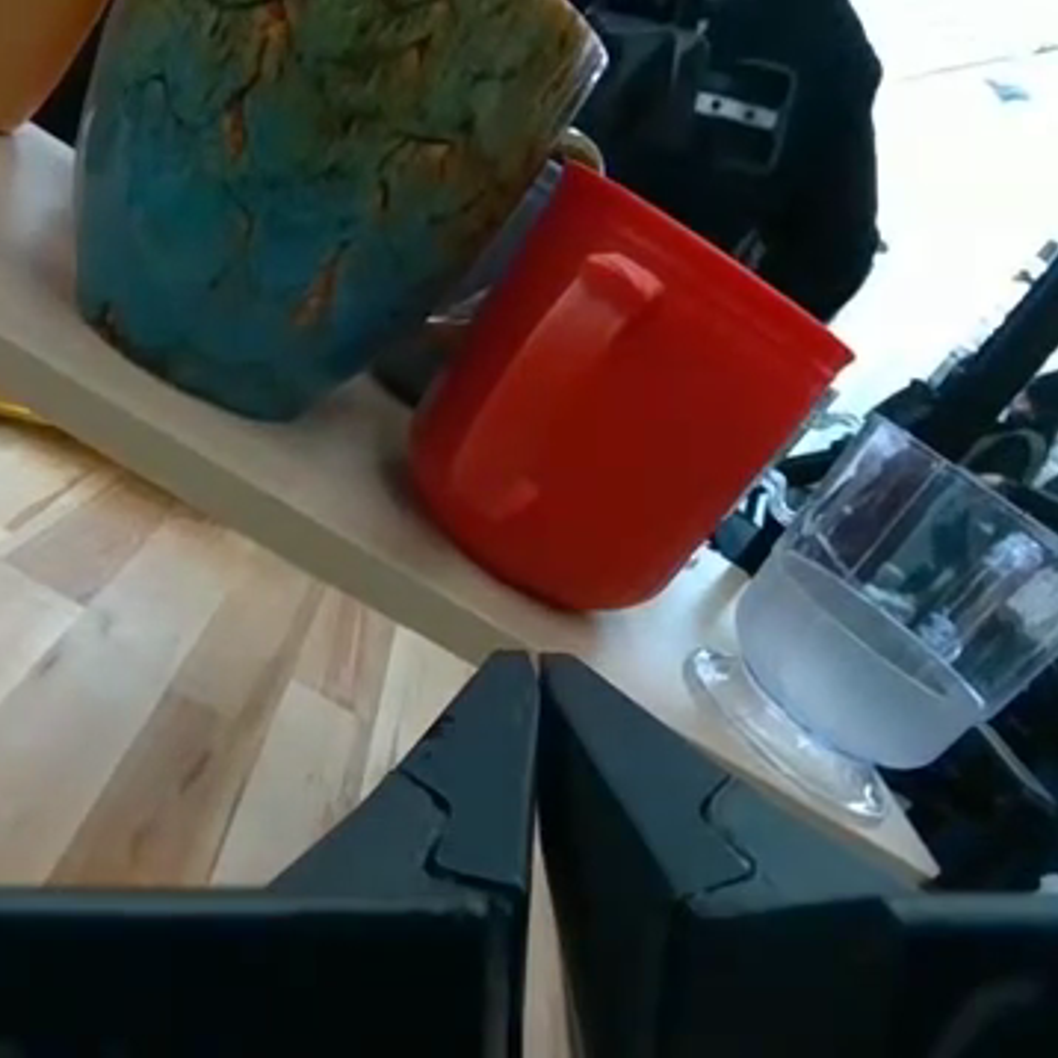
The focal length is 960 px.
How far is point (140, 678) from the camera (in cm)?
37.2
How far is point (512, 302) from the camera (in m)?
0.225
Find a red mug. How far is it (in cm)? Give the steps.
Location: (642, 367)
Endpoints: (500, 575), (717, 250)
Apparent size = √((717 - 500)² + (575 - 250)²) = 391 px
Real size ≈ 9.0 cm
Distance = focal length · real size / apparent size = 960 · 9.0 / 391 = 22.1 cm
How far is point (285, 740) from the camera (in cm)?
39.3
